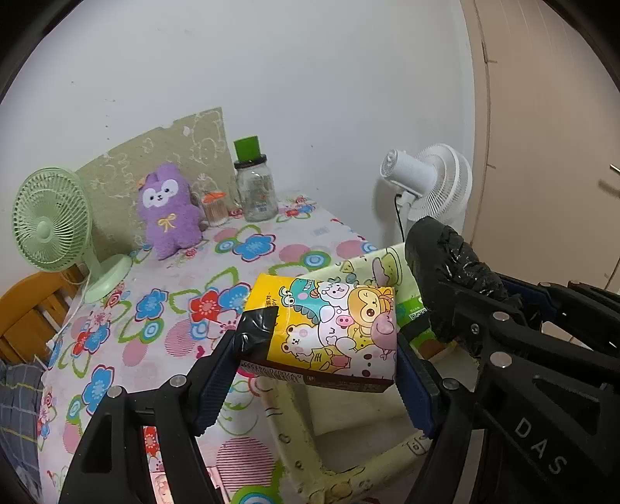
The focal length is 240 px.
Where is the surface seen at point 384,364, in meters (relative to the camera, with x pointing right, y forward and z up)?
(0.031, 0.093, -0.040)

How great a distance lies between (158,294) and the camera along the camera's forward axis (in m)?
0.362

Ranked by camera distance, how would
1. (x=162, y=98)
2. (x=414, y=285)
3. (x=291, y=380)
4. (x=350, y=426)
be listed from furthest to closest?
(x=162, y=98) > (x=414, y=285) > (x=350, y=426) > (x=291, y=380)

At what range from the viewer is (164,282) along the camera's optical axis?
15.29 inches

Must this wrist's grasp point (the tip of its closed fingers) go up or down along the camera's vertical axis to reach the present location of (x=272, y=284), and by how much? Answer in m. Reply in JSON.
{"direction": "up", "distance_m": 0.028}

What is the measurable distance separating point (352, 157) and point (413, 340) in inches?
25.11

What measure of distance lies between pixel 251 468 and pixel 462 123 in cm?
126.5

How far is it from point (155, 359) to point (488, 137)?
1.301 m

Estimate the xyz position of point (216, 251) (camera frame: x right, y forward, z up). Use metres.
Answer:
(-0.189, 0.445, 0.038)

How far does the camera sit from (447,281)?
106mm

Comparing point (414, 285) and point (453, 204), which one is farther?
point (453, 204)

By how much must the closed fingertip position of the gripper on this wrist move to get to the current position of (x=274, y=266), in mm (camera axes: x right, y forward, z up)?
(-62, 250, 41)

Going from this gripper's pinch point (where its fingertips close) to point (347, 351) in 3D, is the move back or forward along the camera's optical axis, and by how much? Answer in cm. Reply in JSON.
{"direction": "back", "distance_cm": 3.2}

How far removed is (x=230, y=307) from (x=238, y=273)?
77mm

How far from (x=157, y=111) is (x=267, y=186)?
1.167 ft

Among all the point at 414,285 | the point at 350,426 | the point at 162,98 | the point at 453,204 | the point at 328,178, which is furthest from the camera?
the point at 328,178

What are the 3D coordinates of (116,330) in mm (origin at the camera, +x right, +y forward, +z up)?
(-338, 299, -102)

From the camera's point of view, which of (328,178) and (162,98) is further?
(328,178)

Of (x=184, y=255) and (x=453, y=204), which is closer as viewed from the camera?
(x=184, y=255)

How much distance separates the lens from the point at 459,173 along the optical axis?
1.712ft

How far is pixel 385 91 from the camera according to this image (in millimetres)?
587

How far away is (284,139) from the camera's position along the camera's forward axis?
57.3 cm

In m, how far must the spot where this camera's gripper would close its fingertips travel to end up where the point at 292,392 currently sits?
0.074

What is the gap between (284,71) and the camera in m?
0.459

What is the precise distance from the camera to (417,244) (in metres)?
0.133

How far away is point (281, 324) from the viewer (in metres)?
0.107

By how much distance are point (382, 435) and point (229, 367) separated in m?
0.153
